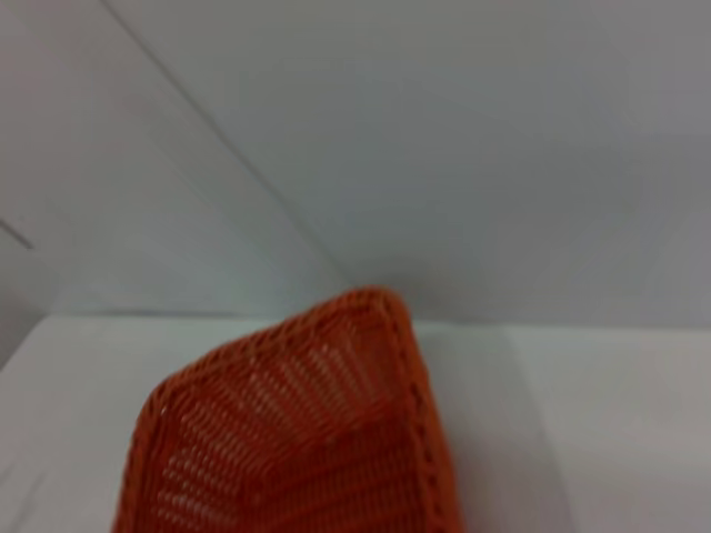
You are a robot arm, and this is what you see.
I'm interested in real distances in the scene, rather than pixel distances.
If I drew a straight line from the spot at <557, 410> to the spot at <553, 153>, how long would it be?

16.1 cm

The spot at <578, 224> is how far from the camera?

34.7 cm

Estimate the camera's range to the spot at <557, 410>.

39.7 cm

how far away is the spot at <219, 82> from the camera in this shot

36.1 cm

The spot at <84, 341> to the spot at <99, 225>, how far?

24.8 cm

